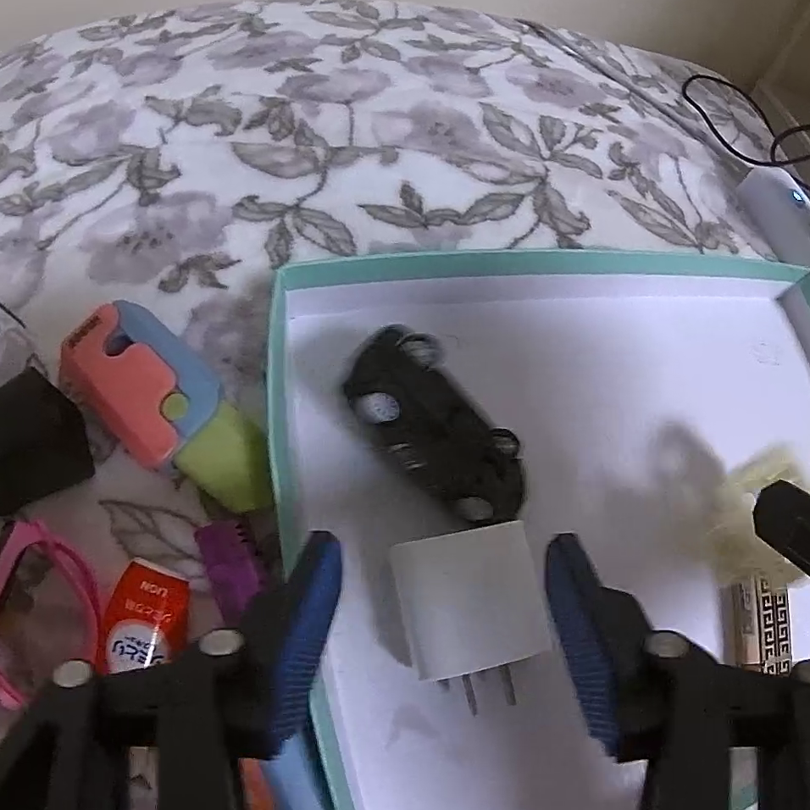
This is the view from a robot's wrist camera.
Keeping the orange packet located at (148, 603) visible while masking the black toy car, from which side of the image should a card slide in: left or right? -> right
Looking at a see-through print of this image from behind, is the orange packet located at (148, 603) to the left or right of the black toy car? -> right
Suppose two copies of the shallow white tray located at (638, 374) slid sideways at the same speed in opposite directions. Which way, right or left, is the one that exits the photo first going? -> right
